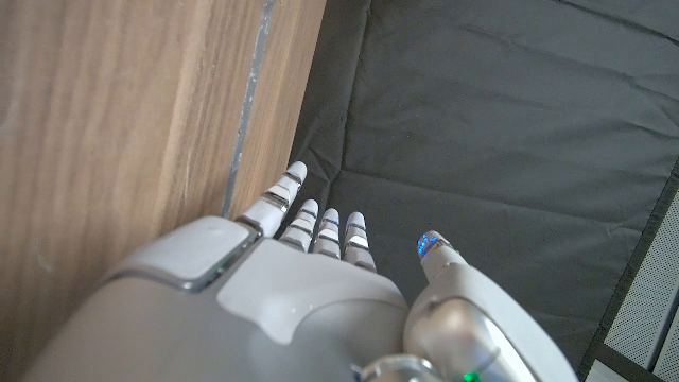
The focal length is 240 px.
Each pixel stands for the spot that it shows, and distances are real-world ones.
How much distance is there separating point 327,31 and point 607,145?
2.053 feet

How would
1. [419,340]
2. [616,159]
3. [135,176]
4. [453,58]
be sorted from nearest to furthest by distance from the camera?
[419,340]
[135,176]
[453,58]
[616,159]

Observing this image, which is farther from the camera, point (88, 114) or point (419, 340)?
point (88, 114)

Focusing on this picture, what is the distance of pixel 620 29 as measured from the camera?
46.9 cm

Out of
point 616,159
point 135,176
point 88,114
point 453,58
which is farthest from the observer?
point 616,159

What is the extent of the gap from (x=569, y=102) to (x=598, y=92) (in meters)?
0.065

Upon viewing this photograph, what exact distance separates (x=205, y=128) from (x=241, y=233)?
0.102 m

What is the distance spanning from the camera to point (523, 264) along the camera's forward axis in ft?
1.765

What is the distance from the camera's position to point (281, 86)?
288 mm

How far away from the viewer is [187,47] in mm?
113

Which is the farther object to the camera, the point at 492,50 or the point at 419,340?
the point at 492,50

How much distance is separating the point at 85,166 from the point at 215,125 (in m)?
0.085

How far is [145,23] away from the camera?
89 mm

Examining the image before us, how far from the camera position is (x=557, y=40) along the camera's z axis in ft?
1.524

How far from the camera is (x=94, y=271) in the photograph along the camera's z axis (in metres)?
0.094

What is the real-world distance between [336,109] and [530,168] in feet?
1.398

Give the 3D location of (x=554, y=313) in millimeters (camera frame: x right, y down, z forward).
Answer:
(503, 252, 562)

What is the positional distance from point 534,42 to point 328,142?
442mm

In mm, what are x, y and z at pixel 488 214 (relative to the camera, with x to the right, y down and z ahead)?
(316, 31, 513)

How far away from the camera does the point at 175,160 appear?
0.412ft

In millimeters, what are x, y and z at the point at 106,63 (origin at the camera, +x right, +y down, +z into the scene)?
(-79, -42, 78)

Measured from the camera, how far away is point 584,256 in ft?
1.781

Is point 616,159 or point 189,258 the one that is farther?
point 616,159
